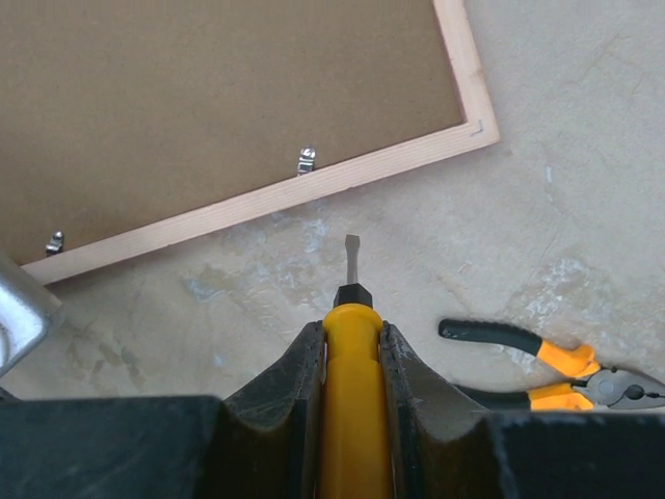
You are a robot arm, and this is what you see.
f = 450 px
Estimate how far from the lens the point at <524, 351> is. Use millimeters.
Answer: 268 mm, roughly.
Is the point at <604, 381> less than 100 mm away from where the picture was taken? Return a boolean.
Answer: False
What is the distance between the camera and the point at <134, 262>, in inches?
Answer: 11.7 in or so.
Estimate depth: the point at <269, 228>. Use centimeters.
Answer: I'd say 28.2 cm.
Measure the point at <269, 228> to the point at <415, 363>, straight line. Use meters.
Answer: Around 0.193 m, point to point.
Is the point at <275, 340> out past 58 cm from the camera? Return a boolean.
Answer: False
